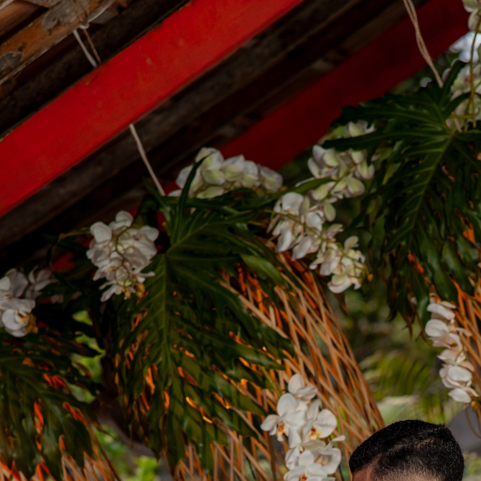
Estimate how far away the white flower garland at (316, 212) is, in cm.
593.0
